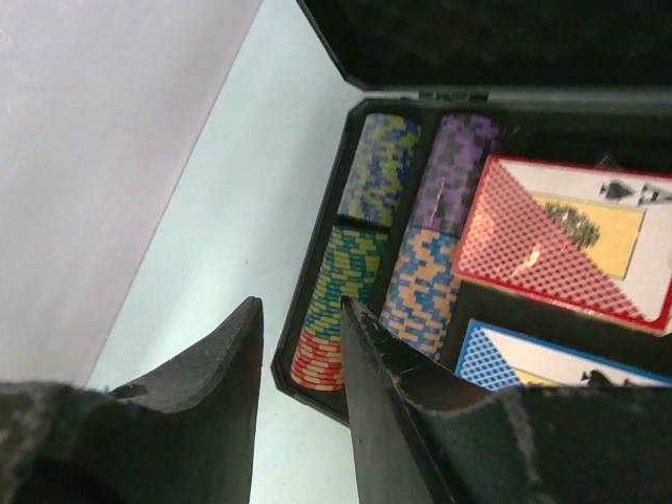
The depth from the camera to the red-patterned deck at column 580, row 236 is 20.2 centimeters.
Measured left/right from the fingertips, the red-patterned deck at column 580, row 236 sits 12.5 centimeters to the right.
